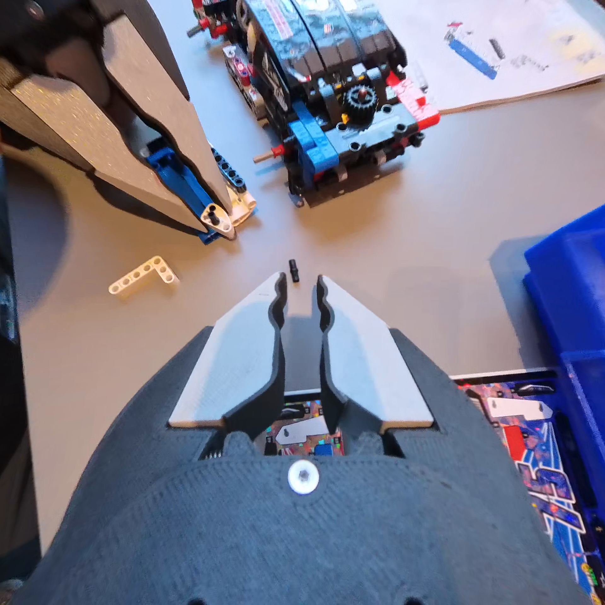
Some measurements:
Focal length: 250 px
| estimated 3D distance, pixel column 306, row 263 to pixel column 365, row 412 | 0.131 metres. |
| lens-to-pixel column 485, row 582 distance | 0.038 metres. |
| pixel column 365, row 412 distance to camera | 0.066 metres. |
